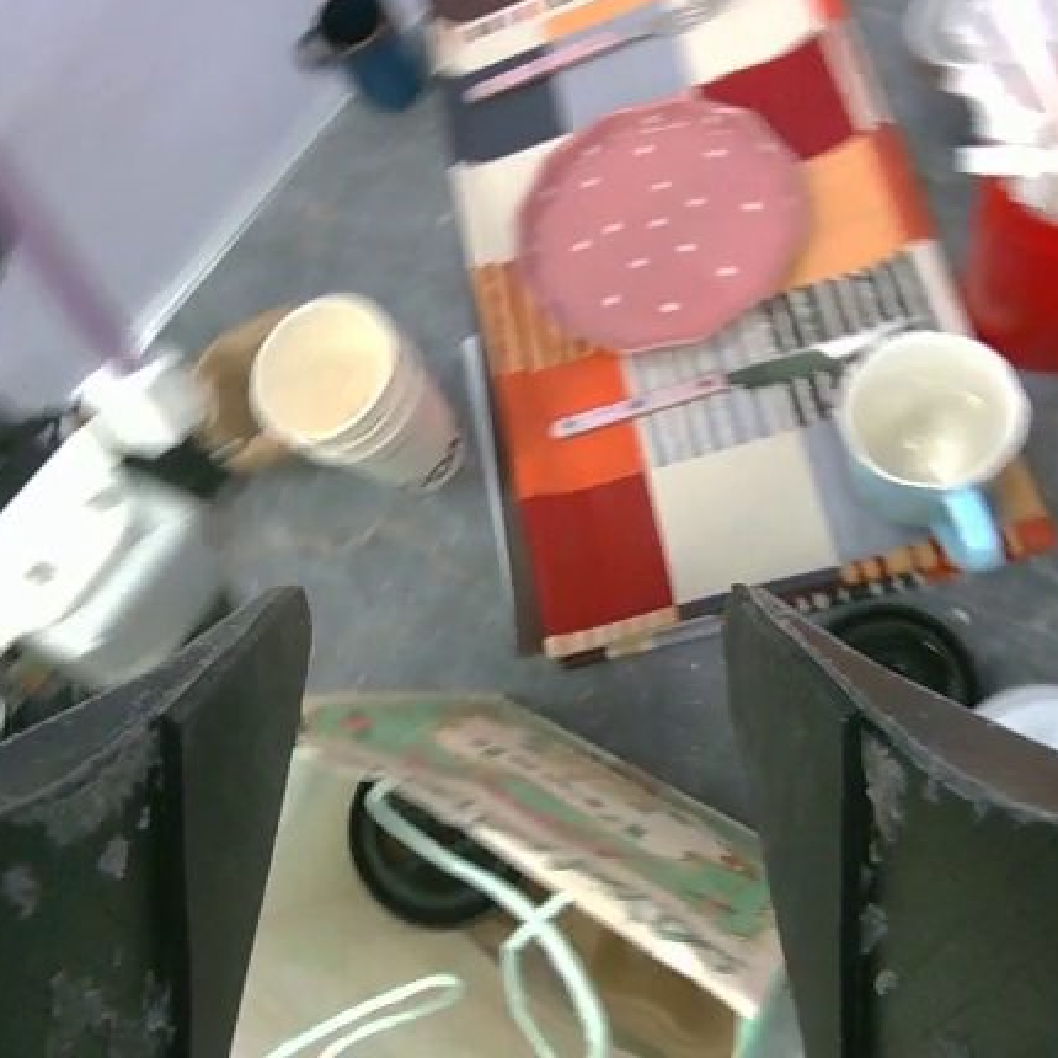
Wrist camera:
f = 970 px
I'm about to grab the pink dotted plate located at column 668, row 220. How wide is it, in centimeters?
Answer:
19.1 centimeters
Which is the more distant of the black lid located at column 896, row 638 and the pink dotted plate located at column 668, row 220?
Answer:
The pink dotted plate
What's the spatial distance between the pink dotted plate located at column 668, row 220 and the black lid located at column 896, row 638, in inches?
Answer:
12.7 inches
